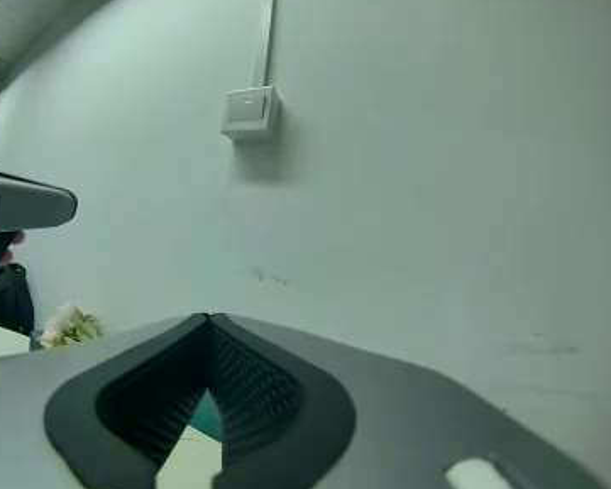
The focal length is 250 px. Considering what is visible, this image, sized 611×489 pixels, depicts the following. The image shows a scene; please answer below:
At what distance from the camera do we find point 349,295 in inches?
14.59

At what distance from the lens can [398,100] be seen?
36.5 centimetres

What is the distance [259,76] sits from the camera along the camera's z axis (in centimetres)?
40.6

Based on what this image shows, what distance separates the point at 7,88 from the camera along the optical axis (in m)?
0.991

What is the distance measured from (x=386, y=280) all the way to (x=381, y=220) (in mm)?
79

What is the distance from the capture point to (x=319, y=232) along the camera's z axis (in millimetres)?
383

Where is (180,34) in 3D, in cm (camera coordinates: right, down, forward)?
(-29.2, -55.1, 47.2)

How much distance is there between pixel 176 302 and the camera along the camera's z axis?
425 millimetres

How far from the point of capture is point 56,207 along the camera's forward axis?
10.9 cm

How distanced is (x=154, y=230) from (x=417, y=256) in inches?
17.79

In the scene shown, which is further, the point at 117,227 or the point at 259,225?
the point at 117,227

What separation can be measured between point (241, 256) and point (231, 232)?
43 mm

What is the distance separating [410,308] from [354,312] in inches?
2.86

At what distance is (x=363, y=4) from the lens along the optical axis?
1.238 feet

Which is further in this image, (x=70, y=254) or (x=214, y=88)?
(x=70, y=254)

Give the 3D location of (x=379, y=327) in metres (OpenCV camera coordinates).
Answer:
(0.101, 0.110, 0.360)

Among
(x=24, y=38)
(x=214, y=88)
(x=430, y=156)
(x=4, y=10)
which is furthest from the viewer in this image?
(x=24, y=38)

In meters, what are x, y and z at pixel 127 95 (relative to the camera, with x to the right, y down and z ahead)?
(-0.463, -0.402, 0.499)

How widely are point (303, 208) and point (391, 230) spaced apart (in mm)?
127

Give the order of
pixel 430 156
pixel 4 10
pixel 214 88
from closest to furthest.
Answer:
1. pixel 430 156
2. pixel 214 88
3. pixel 4 10

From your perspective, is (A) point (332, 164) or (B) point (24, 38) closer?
(A) point (332, 164)

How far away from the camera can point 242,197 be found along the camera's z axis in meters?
0.410

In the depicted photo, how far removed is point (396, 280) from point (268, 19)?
540 millimetres
